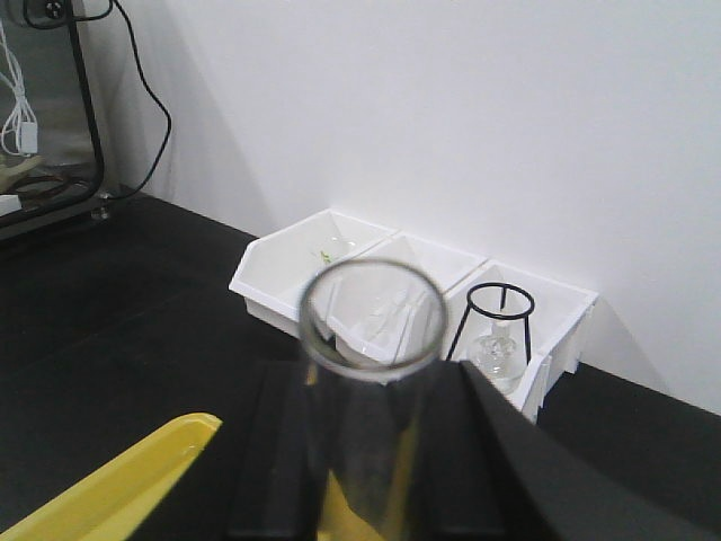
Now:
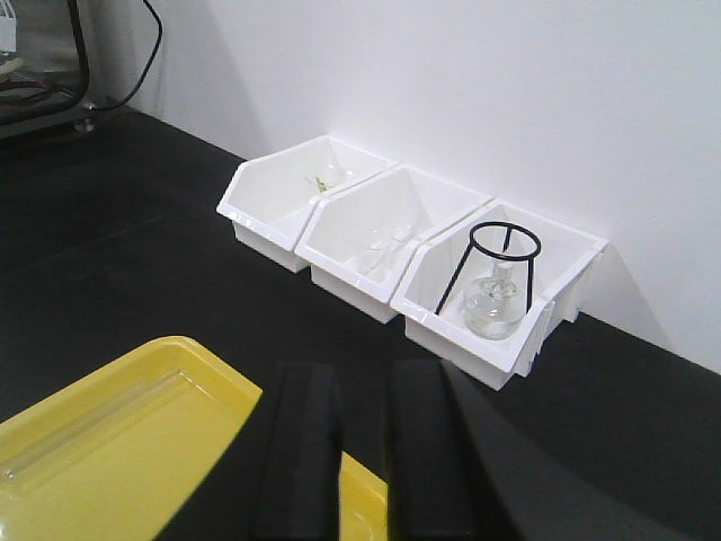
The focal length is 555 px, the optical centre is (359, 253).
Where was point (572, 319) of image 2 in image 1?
[573, 370]
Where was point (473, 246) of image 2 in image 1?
[471, 307]
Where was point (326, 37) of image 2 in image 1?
[322, 123]
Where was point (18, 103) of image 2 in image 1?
[39, 198]
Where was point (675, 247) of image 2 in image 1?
[660, 296]
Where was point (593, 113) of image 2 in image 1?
[569, 178]
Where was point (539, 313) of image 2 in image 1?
[537, 368]
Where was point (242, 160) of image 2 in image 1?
[251, 237]
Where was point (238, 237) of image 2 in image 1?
[249, 311]
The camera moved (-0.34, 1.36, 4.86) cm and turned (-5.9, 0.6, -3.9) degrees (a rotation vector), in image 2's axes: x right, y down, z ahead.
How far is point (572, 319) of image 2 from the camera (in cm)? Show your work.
In image 1: (573, 370)
Lens distortion: small
With the camera's turn undone = (573, 370) rotated by (5.9, -0.6, 3.9) degrees = (556, 325)
Disparity in x = 556 - 572 = -16 px
Pixels from centre = 556 - 359 = 197 px
Depth = (focal length * move right - pixels from centre * move ahead) / disparity = (555 * (-0.34) - 197 * 4.86) / (-16) = (-188.7 - 957.42) / (-16) = -1146.12 / (-16) = 71.6 cm
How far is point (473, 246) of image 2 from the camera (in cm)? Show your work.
In image 1: (471, 307)
Lens distortion: small
With the camera's turn undone = (471, 307) rotated by (5.9, -0.6, 3.9) degrees = (462, 257)
Disparity in x = 462 - 473 = -11 px
Pixels from centre = 462 - 359 = 103 px
Depth = (focal length * move right - pixels from centre * move ahead) / disparity = (555 * (-0.34) - 103 * 4.86) / (-11) = (-188.7 - 500.58) / (-11) = -689.28 / (-11) = 62.7 cm
